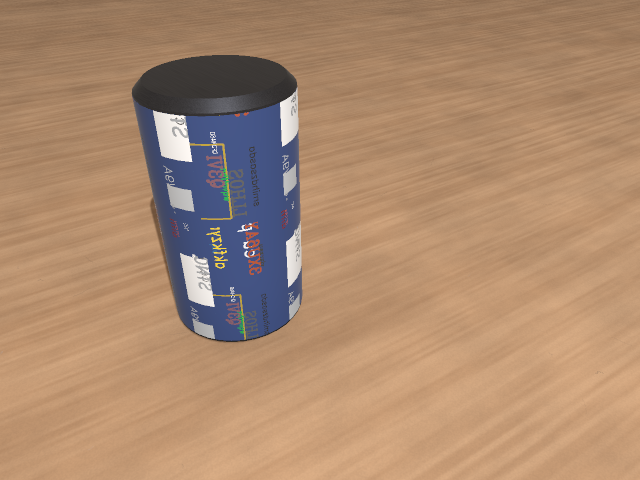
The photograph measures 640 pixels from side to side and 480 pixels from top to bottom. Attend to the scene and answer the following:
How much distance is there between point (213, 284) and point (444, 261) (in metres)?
0.15

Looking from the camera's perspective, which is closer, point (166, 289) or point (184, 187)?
point (184, 187)

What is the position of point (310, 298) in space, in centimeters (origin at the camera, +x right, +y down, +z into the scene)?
(-0.5, 3.2, 27.8)

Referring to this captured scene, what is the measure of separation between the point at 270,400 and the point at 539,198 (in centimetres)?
25.2

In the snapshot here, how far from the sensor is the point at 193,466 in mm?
197

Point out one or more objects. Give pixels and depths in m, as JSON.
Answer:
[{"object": "can", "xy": [226, 190], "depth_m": 0.199}]

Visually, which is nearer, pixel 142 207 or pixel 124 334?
pixel 124 334

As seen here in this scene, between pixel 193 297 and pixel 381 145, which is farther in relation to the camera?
pixel 381 145

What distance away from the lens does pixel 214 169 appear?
0.636 feet

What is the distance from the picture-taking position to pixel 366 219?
34.4 cm

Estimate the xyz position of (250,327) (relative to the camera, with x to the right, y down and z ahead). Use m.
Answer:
(-0.033, 0.041, 0.242)

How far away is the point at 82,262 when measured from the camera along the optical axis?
305mm

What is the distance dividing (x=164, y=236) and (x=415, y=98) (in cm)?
38.7

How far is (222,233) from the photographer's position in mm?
210

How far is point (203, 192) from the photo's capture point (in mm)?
200

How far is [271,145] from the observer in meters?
0.20

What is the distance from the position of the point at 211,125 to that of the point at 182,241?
0.06m

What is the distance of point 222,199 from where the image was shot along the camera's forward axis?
20.1cm
